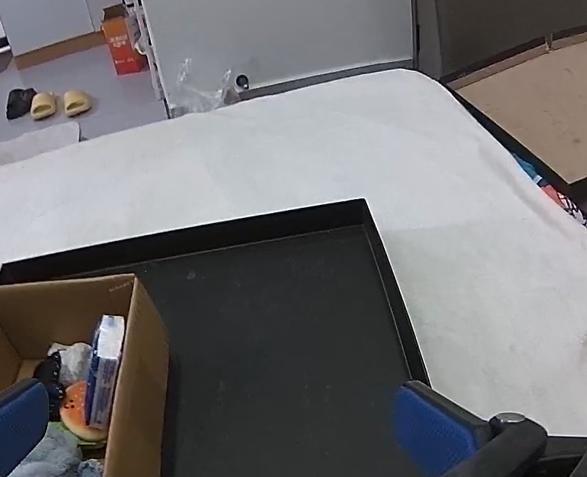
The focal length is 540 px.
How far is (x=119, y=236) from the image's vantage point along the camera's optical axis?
605mm

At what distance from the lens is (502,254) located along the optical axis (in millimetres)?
503

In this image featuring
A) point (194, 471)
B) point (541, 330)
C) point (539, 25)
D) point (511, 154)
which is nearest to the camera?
point (194, 471)

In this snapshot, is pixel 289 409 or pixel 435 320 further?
pixel 435 320

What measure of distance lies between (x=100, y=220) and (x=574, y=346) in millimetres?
540

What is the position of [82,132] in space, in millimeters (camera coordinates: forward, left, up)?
(1787, 741, 385)

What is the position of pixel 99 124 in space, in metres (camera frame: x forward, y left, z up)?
(1.827, 0.693, 0.419)

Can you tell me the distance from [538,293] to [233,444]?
0.974ft

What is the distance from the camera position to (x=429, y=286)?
1.596 feet

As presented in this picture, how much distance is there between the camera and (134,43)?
206.6cm

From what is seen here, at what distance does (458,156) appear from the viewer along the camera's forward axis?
636 mm

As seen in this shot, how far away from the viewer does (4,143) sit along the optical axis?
177.4cm

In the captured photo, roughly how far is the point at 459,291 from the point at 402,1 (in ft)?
4.922

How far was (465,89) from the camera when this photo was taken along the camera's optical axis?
793 mm

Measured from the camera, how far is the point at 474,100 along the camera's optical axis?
774 millimetres

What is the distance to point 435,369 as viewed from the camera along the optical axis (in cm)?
41.6

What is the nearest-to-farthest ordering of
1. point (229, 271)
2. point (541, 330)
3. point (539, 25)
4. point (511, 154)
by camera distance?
point (541, 330) < point (229, 271) < point (511, 154) < point (539, 25)

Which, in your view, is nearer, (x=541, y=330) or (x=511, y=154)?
(x=541, y=330)

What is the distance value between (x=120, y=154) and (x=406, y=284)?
46.7cm

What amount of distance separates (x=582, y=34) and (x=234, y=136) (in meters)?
0.644

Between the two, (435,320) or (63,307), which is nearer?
(63,307)

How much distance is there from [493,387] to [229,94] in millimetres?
1373

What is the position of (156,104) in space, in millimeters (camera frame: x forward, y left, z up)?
(1895, 495, 499)
